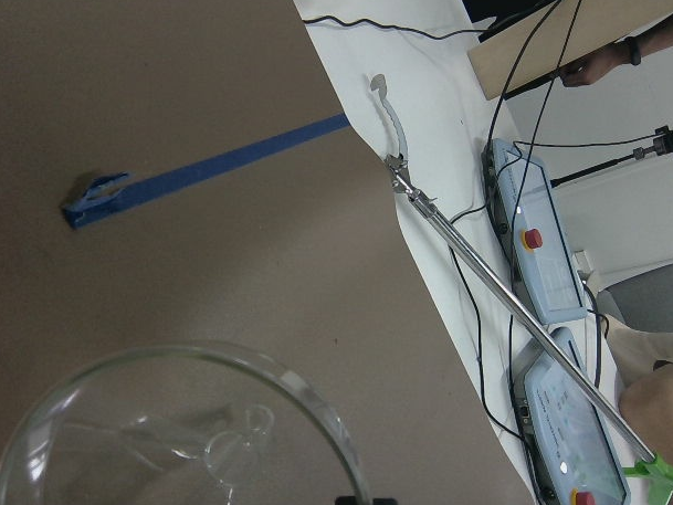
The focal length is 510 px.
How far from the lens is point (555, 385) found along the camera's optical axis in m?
0.71

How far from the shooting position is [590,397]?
2.380 feet

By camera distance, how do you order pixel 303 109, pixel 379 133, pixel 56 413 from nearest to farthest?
1. pixel 56 413
2. pixel 303 109
3. pixel 379 133

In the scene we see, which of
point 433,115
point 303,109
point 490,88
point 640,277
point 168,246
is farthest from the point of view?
point 640,277

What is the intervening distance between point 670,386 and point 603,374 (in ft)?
0.40

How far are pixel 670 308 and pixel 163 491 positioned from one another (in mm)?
1716

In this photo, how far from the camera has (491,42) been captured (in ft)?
2.81

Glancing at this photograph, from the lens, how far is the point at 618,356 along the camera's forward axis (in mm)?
1273

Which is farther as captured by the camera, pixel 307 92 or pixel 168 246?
pixel 307 92

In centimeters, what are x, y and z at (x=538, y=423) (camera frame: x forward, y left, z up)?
(64.9, -25.5, -21.6)

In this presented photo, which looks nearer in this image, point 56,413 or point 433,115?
point 56,413

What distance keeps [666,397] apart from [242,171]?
3.280 ft

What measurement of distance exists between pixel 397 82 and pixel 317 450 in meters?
0.53

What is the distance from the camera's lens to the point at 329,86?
1.211 feet

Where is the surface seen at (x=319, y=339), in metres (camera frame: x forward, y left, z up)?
(0.296, 0.010, -0.050)

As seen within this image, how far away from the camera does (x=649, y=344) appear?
1288mm

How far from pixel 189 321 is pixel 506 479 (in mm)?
301

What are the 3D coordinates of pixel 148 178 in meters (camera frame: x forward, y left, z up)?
(0.241, 0.089, 0.035)

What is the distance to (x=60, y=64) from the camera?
0.22 meters

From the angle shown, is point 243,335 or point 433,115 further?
point 433,115

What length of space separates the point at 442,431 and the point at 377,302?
0.10m

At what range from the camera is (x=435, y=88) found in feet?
2.48

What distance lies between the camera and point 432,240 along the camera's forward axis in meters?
0.63
